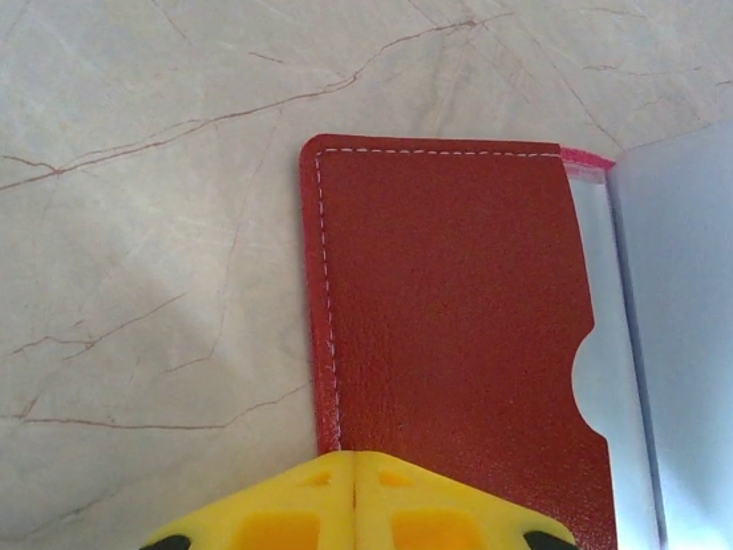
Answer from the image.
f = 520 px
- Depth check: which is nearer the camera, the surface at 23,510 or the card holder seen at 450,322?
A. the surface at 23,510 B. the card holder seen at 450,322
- A.
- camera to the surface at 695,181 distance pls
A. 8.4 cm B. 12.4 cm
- B.
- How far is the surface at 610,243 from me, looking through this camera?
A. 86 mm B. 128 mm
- B.
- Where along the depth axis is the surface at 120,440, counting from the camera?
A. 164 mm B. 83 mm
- B.
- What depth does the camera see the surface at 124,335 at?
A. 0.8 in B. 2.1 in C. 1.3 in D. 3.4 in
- D.
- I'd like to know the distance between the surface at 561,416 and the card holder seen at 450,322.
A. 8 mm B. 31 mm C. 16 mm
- B.
